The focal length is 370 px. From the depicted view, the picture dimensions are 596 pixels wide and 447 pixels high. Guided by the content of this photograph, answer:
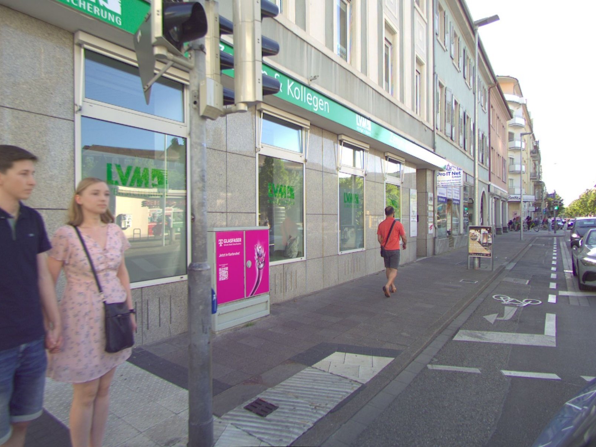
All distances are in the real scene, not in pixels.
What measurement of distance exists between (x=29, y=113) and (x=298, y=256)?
15.5 ft

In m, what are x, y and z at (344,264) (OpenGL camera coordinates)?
(1.05, -0.89, -8.49)

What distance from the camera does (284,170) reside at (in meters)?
7.48

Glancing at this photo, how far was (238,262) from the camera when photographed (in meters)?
5.12

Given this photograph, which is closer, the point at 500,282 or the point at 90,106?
the point at 90,106

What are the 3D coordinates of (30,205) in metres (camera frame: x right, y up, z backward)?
(-1.34, 0.09, -1.78)

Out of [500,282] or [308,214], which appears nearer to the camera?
[308,214]

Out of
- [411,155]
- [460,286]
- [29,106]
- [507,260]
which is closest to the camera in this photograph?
[29,106]

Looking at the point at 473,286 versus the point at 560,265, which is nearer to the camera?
the point at 473,286

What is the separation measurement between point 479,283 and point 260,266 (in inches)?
223

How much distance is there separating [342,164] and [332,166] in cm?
37

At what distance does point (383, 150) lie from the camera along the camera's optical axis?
10.5 m

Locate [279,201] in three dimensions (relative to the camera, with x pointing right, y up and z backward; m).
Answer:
(-0.37, 0.43, -7.40)

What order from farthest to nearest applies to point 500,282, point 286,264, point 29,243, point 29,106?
point 500,282 → point 286,264 → point 29,106 → point 29,243

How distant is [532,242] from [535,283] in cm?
1535

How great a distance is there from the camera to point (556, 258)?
1454 centimetres

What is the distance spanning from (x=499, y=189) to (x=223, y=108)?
32655 millimetres

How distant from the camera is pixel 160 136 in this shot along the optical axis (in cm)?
521

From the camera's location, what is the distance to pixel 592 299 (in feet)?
24.4

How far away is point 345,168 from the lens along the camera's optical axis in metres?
8.51

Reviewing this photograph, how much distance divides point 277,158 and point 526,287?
245 inches

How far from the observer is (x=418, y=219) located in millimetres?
12969

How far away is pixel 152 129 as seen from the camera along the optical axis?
4434 mm
